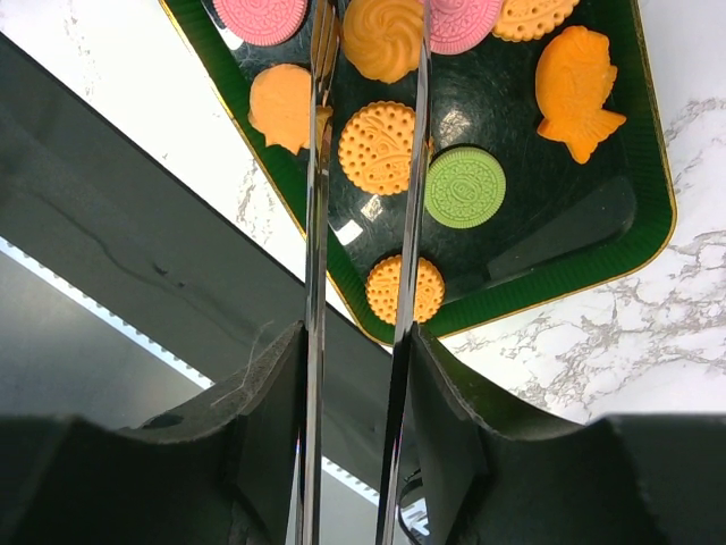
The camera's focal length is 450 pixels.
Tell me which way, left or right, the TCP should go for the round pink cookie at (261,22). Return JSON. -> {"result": "left"}
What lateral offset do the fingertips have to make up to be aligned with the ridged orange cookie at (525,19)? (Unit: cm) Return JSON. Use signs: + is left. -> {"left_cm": -7.6}
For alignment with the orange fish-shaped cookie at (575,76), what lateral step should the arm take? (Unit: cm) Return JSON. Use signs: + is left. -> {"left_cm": -9.9}
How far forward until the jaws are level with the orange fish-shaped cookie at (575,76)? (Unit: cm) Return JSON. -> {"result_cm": 11.4}
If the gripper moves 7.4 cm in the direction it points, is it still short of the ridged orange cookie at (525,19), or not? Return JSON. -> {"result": true}
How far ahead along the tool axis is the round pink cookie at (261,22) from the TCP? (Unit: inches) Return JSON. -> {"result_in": 5.7}
